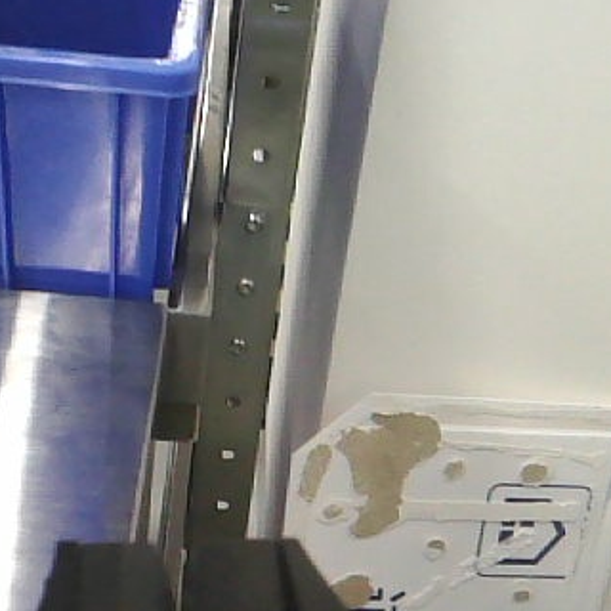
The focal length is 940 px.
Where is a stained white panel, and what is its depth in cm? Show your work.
Position in the image: (464, 535)
Endpoints: (289, 495), (605, 594)
Apparent size = sqrt((605 - 289)^2 + (594 - 495)^2) = 331 px
Physical size ≈ 32.5 cm
Distance from the camera = focal length * physical size / apparent size = 940 * 32.5 / 331 = 92.3 cm
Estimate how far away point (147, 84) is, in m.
0.52
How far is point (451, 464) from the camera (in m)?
0.85
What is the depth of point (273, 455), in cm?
101.7
